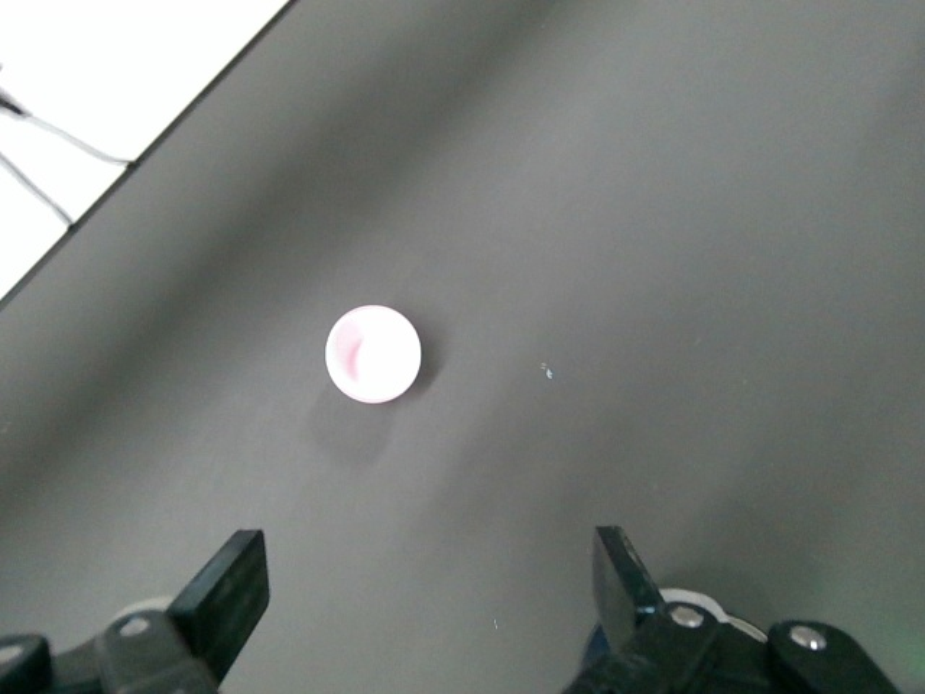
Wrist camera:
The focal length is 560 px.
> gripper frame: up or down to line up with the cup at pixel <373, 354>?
You'd move up.
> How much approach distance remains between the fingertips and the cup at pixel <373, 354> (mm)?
Approximately 325 mm.
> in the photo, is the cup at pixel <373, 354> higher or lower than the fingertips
In the photo, the cup at pixel <373, 354> appears higher than the fingertips.
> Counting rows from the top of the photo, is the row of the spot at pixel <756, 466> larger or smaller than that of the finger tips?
The row number is smaller for the spot at pixel <756, 466>.
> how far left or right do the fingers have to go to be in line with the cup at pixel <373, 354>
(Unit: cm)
About 7.1 cm to the left, I think.
